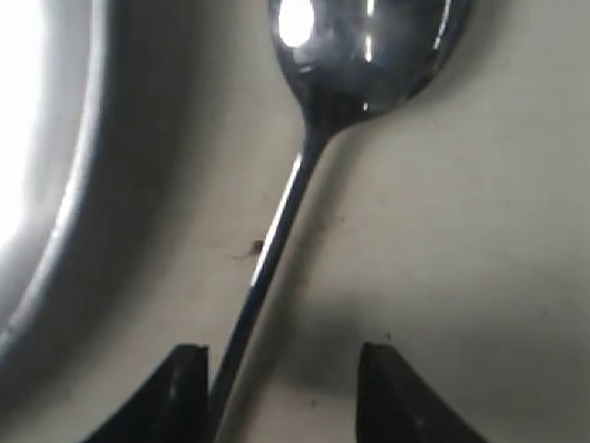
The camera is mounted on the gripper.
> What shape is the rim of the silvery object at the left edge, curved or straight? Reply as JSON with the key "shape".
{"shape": "curved"}
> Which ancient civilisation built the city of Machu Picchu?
The Inca civilisation built Machu Picchu.
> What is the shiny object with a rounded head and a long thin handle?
A metal spoon
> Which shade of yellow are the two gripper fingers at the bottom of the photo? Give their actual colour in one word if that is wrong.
Black
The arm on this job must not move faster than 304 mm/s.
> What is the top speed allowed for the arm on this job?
304 mm/s
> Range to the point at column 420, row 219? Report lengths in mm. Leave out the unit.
131
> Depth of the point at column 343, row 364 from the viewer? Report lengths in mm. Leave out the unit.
139
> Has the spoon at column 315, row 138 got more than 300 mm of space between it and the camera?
No
